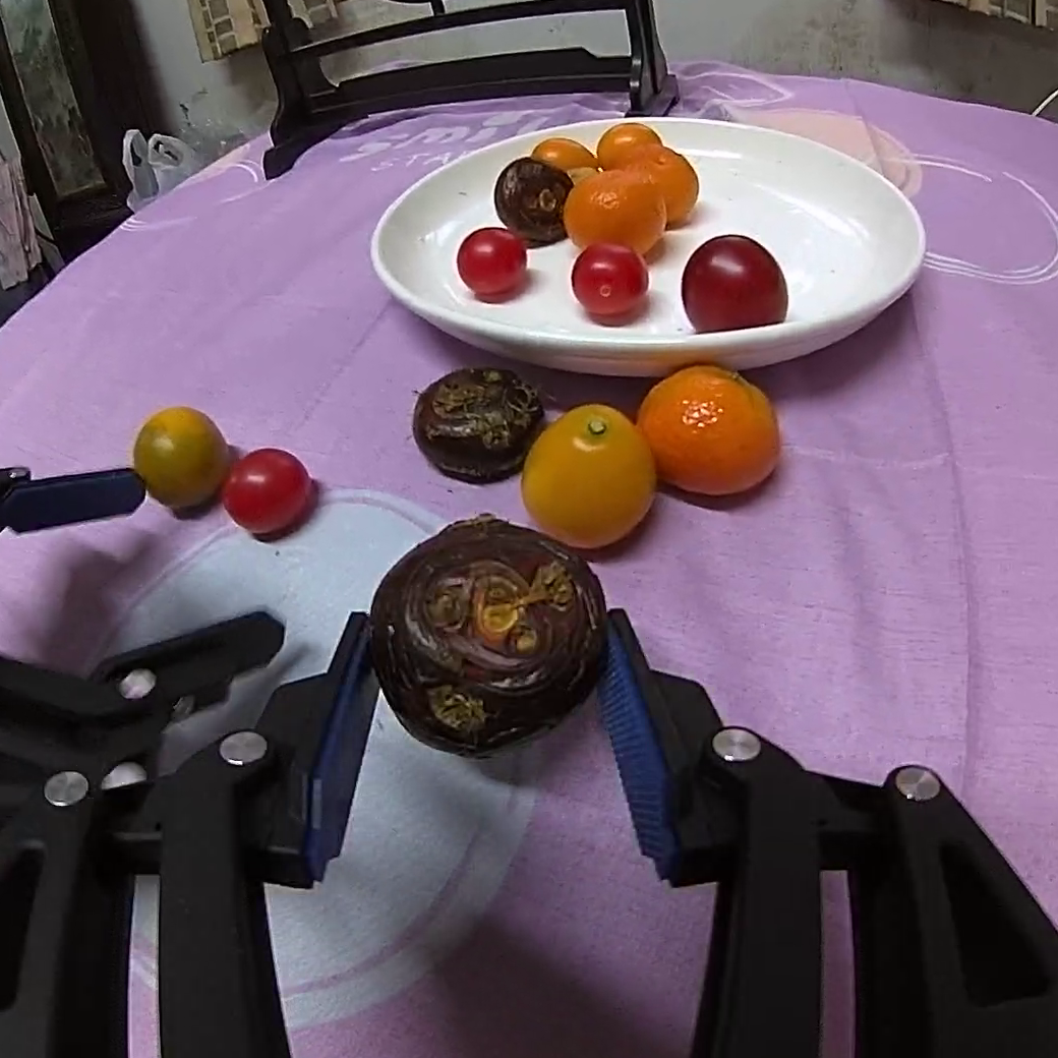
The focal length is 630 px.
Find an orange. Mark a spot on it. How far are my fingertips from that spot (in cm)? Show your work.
Where the fingertips would meet: pixel (497, 644), depth ~ 12.9 cm
Orange: pixel (706, 423), depth ~ 16.7 cm
Forward = object depth - fingertip depth = 16.7 - 12.9 = 3.8 cm
Right of the fingertips ~ 5.8 cm
Down from the fingertips ~ -5.0 cm
Distance = sqrt(forward**2 + right**2 + down**2) = sqrt(3.8**2 + 5.8**2 + (-5.0)**2) = 8.5 cm
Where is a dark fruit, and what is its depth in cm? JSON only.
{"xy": [735, 285], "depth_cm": 19.4}
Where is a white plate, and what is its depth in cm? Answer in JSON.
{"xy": [842, 235], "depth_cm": 25.1}
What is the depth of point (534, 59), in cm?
43.4
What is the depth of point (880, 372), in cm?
20.0
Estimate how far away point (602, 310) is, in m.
0.229
